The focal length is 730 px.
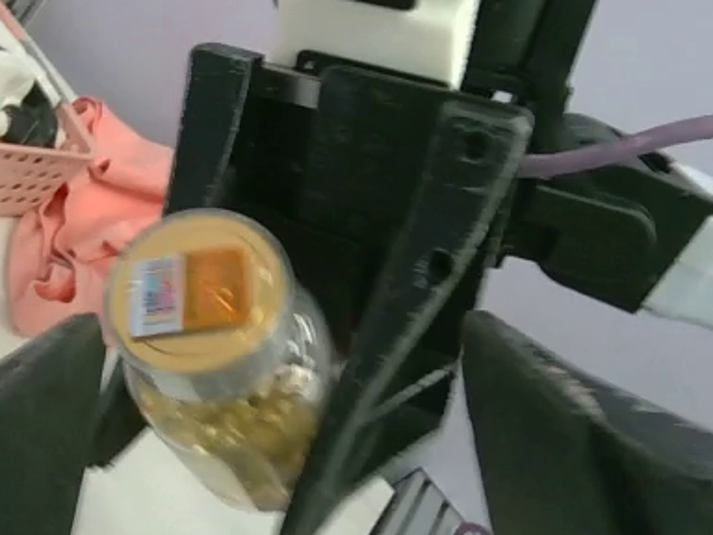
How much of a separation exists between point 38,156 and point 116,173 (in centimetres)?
11.0

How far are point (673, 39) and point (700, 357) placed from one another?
0.291 metres

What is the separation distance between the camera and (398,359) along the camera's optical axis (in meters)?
0.187

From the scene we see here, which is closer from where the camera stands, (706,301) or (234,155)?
(234,155)

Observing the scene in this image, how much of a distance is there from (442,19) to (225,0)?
0.641 m

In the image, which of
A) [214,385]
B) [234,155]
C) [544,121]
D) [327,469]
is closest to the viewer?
[214,385]

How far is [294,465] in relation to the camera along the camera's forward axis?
0.179m

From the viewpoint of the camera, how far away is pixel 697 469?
2.94 inches

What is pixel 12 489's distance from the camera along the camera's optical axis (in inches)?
3.75

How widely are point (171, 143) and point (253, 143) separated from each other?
64.0cm

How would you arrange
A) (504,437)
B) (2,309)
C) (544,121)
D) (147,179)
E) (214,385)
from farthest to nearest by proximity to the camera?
(147,179)
(2,309)
(544,121)
(214,385)
(504,437)

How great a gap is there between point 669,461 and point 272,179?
0.169 metres

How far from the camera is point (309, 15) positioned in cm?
21.5

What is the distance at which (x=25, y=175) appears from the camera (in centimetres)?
52.8

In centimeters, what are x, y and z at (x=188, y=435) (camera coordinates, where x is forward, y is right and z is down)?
(16.1, -3.8, 3.8)

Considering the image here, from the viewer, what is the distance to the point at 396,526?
2.299 ft

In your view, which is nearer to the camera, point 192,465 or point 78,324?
point 78,324

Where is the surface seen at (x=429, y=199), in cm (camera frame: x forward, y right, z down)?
(18.9, 1.9, -1.8)

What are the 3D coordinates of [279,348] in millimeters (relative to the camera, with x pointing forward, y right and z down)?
(150, -16, 17)

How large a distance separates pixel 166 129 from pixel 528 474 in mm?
783

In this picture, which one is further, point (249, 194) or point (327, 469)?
point (249, 194)

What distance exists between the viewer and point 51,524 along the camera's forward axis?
111 mm

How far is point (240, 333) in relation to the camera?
0.471 feet
